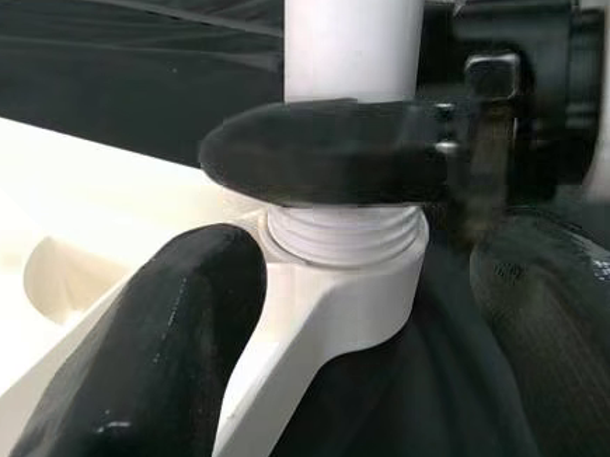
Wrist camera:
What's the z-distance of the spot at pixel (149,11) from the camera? approximately 501 mm
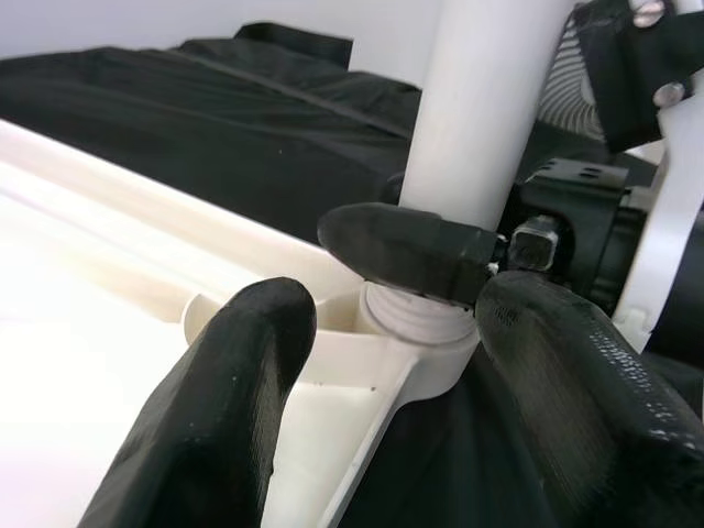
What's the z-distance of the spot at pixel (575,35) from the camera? approximately 114 mm
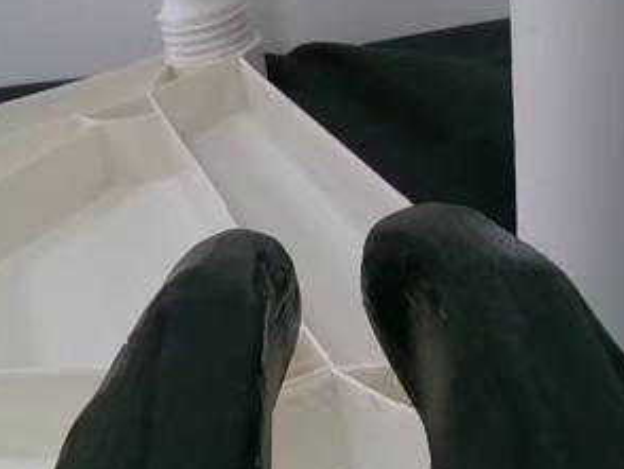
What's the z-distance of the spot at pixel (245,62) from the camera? approximately 437 mm
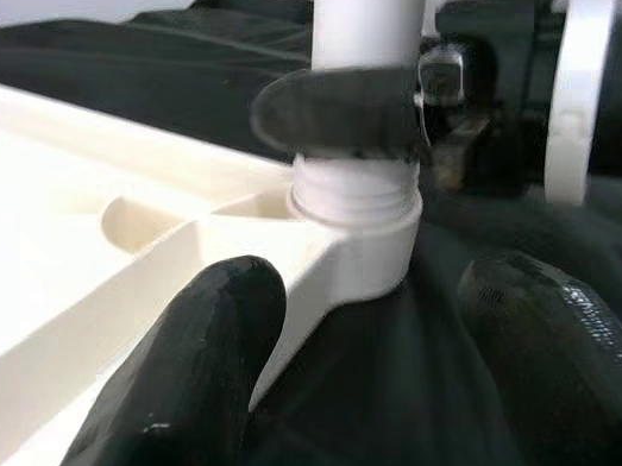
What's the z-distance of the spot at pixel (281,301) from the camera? approximately 103 mm
